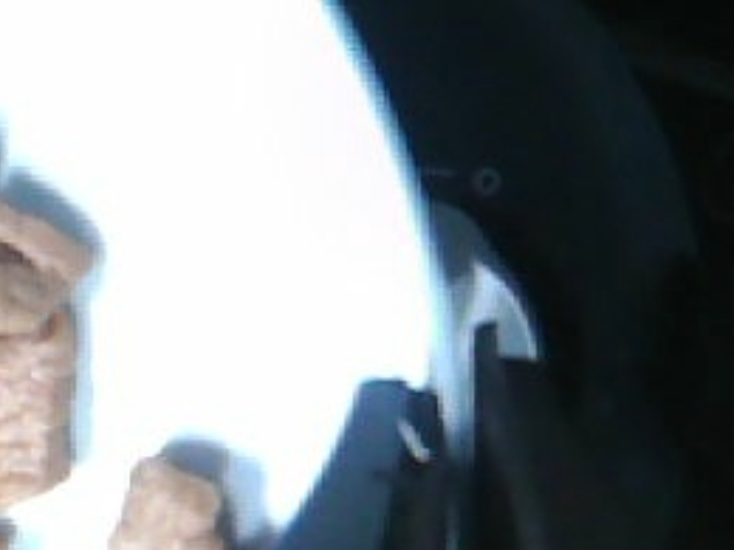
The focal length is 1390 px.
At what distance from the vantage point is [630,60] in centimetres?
17.2

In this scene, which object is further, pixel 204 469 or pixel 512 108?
pixel 512 108

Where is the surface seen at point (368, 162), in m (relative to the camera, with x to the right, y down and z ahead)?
(0.000, -0.010, 0.120)

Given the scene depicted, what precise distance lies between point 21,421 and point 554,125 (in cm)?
7.4

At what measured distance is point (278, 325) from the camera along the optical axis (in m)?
0.132

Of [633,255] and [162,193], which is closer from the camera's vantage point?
[162,193]

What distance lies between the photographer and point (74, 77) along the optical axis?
133mm

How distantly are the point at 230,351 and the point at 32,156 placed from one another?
2.8 centimetres

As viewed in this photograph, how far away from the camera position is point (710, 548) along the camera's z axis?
0.565ft

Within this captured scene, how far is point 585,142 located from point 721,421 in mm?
38

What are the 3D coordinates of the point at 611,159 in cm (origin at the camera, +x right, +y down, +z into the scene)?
(3.1, -1.4, 17.4)

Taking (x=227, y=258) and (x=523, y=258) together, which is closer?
(x=227, y=258)

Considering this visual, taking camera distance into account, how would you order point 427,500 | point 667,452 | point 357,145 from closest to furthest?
point 427,500, point 357,145, point 667,452

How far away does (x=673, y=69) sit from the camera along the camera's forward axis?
0.560 ft

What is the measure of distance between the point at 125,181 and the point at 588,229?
0.216 ft

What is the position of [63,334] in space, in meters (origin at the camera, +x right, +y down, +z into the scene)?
(-0.030, 0.006, 0.142)

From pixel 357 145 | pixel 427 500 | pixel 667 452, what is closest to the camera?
pixel 427 500

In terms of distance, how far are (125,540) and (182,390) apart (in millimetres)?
16

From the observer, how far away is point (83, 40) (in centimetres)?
13.0

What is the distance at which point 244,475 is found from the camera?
0.139 m

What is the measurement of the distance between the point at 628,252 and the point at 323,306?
0.059m

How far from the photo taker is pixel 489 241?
0.179 metres

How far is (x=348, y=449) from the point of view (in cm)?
10.0
